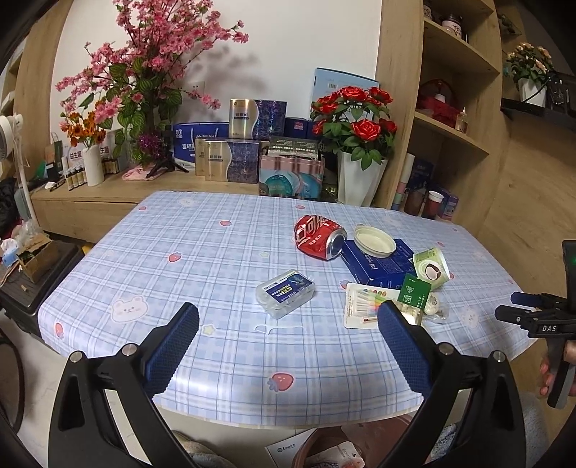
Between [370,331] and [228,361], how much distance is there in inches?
8.05

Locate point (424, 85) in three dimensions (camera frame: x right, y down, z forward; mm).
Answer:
(613, -686, 661)

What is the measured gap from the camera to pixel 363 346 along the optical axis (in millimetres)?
270

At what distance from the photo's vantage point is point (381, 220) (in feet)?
2.057

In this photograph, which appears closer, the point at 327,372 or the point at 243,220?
the point at 327,372

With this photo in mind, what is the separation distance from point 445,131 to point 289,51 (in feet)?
2.345

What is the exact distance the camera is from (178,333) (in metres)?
0.082

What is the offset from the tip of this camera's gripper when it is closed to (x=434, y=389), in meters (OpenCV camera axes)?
(0.046, 0.012, -0.086)

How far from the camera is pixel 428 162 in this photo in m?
0.860

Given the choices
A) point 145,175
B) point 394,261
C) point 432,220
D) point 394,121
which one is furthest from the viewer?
point 145,175

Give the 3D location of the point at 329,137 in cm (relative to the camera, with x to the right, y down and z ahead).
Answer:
(13.8, -32.2, 64.3)

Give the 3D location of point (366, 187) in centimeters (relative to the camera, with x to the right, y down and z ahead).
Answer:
(26.6, -17.3, 68.8)

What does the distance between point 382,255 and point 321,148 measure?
1.635ft

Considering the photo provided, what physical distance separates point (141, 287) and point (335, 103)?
671 millimetres

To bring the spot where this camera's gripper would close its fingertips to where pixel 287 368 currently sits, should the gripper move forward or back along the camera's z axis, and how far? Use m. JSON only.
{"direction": "forward", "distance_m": 0.107}

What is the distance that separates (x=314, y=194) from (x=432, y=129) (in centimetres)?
61.4

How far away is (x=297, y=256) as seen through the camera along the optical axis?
432 mm

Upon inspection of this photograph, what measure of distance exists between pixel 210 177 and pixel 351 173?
53.7 centimetres

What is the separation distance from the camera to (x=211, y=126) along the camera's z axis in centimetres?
81.5

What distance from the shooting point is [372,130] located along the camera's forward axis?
0.519m

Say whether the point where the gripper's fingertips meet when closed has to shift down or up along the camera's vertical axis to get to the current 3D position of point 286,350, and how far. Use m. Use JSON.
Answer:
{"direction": "down", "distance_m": 0.108}

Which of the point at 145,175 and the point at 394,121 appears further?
the point at 145,175

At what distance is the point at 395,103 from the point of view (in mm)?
601

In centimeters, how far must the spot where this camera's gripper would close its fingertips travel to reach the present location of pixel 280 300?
16.8

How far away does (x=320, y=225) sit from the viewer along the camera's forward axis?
464 mm

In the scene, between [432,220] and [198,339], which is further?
[432,220]

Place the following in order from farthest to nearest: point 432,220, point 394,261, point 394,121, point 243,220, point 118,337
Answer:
point 432,220 > point 394,121 > point 243,220 > point 394,261 > point 118,337
